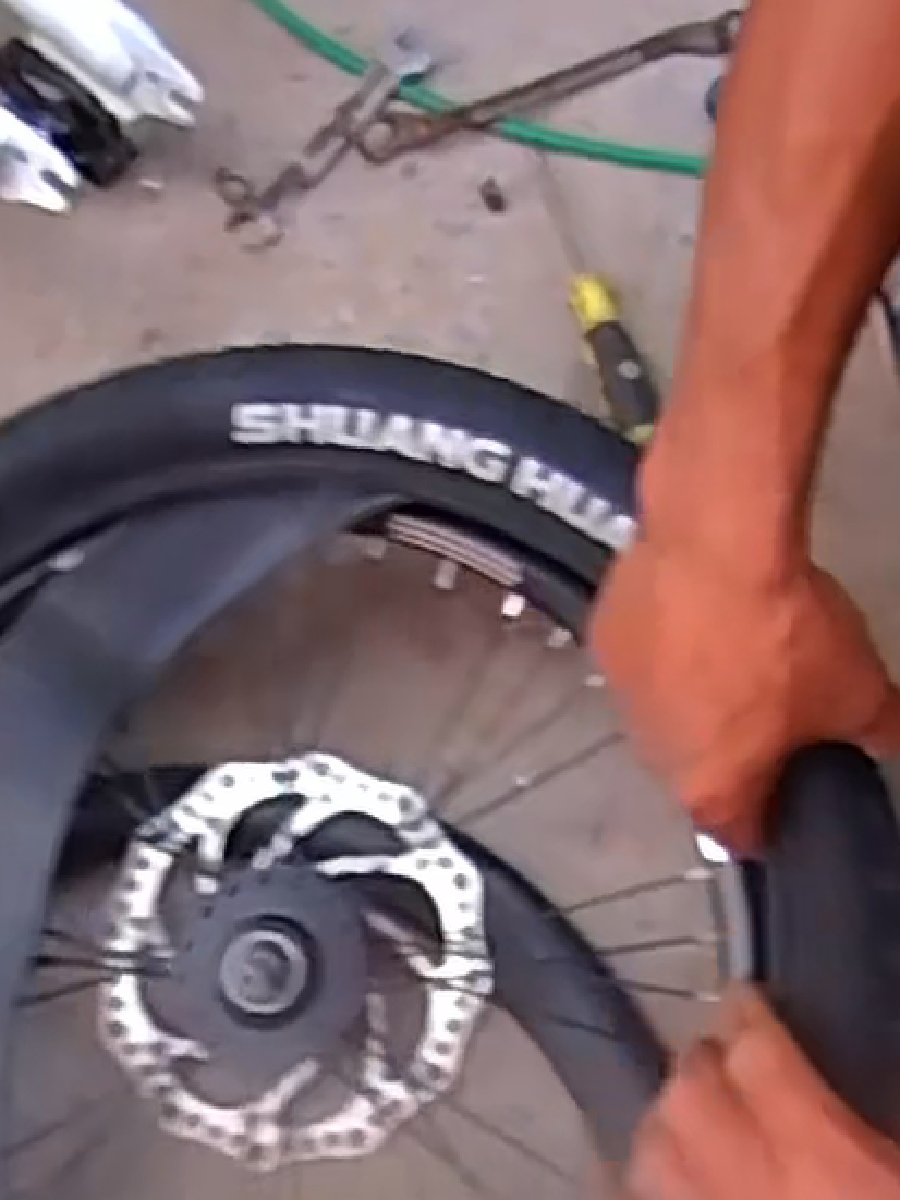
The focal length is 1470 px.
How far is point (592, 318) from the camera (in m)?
0.728
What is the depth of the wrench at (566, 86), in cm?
80.7
